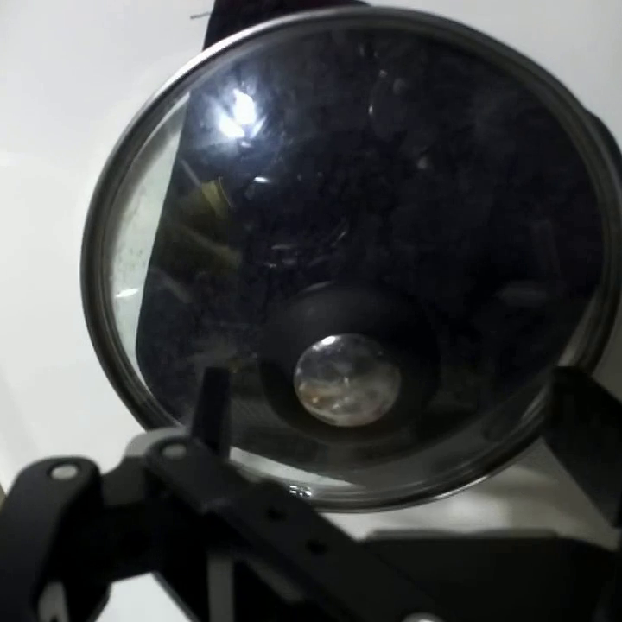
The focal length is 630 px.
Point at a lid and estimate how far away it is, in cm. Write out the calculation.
Pixel: (356, 247)
Opposite edges: (120, 142), (597, 359)
Size in the image = √((597 − 120)² + (359 − 142)²) = 524 px
Real size ≈ 19.1 cm
Depth = focal length × real size / size in the image = 630 × 19.1 / 524 = 23.0 cm
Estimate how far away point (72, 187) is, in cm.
22.1
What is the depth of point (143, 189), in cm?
22.1
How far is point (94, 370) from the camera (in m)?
0.25
